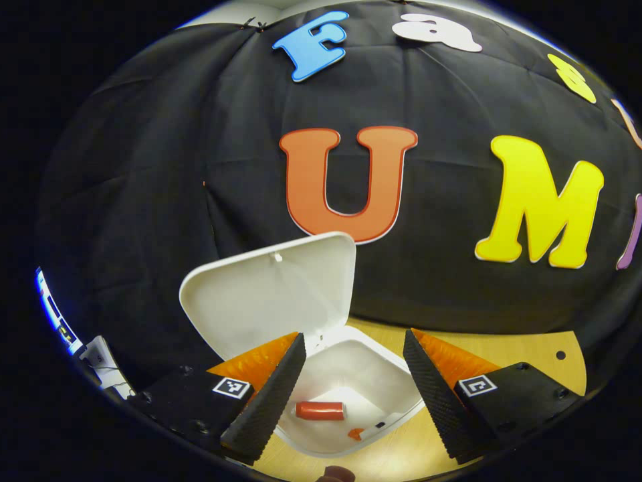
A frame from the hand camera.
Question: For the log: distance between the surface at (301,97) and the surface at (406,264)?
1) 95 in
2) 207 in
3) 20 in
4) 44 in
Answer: 3

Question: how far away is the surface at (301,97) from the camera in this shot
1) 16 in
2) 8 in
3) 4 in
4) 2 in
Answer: 1

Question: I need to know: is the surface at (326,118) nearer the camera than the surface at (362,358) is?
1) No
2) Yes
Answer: 1

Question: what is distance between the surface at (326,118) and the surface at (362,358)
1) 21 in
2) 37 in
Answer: 1

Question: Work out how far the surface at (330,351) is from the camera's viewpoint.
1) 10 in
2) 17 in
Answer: 1

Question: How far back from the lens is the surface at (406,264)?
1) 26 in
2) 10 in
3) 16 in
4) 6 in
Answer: 3

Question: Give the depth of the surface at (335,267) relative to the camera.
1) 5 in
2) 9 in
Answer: 2

